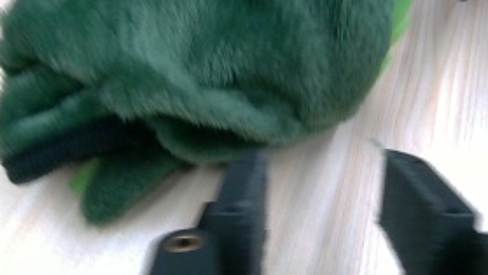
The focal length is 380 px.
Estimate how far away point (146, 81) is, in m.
0.13
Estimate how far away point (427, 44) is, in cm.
22.2
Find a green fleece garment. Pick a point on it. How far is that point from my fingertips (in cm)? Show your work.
Where the fingertips would meet: at (324, 183), depth: about 11.4 cm
Green fleece garment: at (219, 44), depth: about 14.3 cm
Forward = object depth - fingertip depth = 14.3 - 11.4 = 2.9 cm
Right of the fingertips: about -3.7 cm
Down from the fingertips: about -5.0 cm
Total distance = sqrt(forward^2 + right^2 + down^2) = sqrt(2.9^2 + (-3.7)^2 + (-5.0)^2) = 6.9 cm
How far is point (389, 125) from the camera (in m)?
0.19
